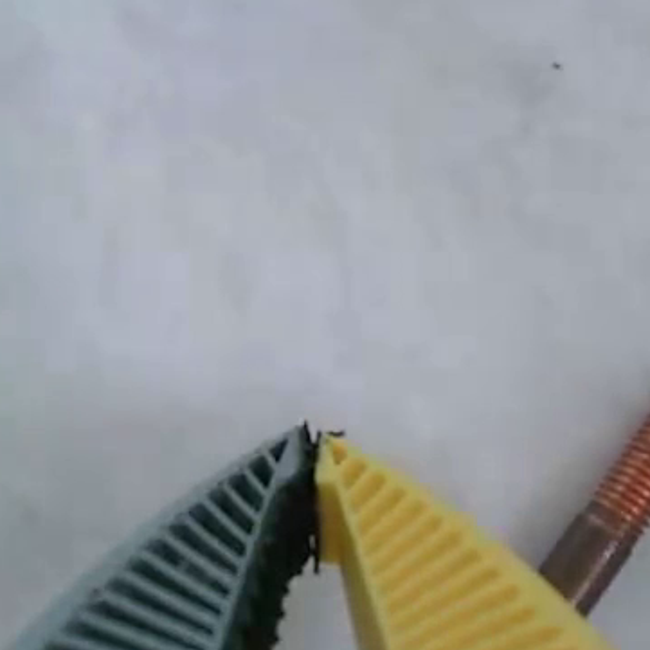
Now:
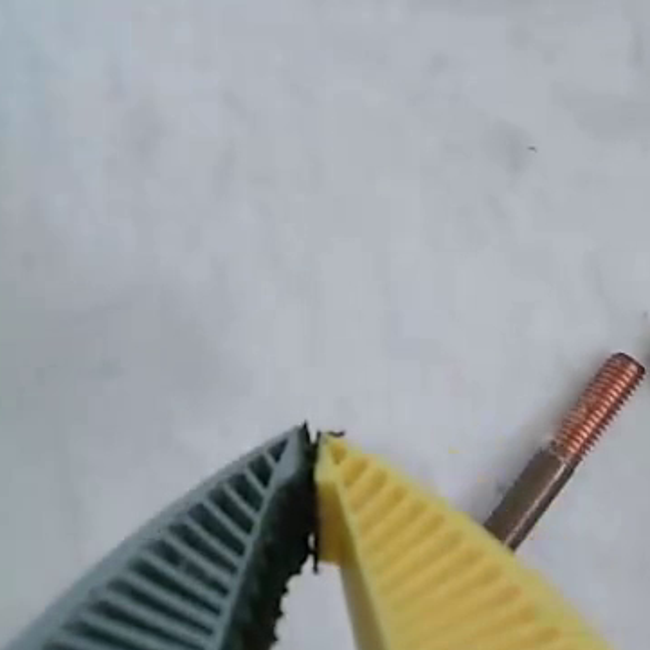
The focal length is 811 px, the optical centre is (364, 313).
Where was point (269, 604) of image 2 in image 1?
on the gripper
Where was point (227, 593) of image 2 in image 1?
on the gripper
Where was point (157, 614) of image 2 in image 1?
on the gripper
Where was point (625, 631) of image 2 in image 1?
out of view
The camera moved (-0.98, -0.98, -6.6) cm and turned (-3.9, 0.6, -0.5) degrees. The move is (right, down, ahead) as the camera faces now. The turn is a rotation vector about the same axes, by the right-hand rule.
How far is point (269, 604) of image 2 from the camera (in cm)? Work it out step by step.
Same point in image 1: it moves with the camera, so can't triangulate
Depth by eye ≈ 9.8 cm
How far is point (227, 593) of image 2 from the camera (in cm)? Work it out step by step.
Same point in image 1: it moves with the camera, so can't triangulate
Depth by eye ≈ 9.4 cm
